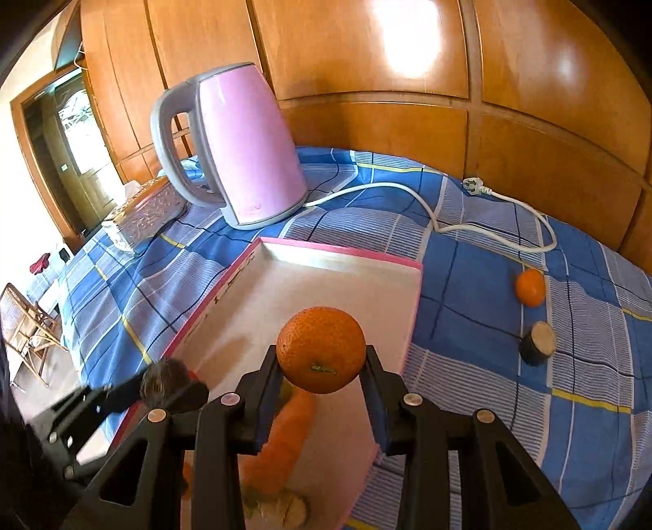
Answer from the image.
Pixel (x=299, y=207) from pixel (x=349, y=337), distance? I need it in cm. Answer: 29.9 cm
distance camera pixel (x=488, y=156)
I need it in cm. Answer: 29.8 cm
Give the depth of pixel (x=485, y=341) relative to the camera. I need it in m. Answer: 0.186 m
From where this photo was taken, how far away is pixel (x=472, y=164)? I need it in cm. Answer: 32.6 cm
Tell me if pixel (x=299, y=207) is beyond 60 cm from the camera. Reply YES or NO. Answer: NO
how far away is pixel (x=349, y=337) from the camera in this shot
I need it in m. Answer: 0.096 m
